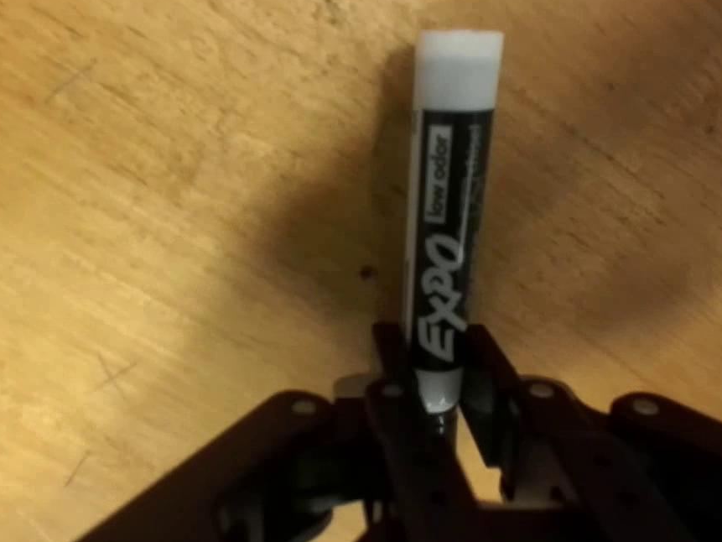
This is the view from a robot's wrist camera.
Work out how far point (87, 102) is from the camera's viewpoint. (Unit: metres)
0.152 metres
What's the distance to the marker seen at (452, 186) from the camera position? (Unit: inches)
5.5 inches
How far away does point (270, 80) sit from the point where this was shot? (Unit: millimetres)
153 millimetres
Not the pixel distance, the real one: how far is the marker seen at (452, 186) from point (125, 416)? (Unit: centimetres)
12.3 centimetres
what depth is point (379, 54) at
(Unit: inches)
6.0 inches
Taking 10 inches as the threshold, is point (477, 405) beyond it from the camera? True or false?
false
